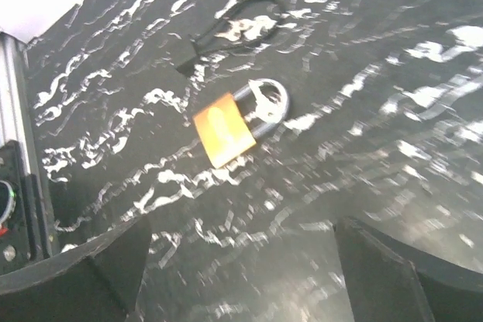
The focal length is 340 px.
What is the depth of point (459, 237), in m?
0.253
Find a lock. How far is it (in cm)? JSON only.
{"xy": [227, 136], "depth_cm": 33.9}
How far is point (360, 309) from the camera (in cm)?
12.0
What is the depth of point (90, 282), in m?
0.091
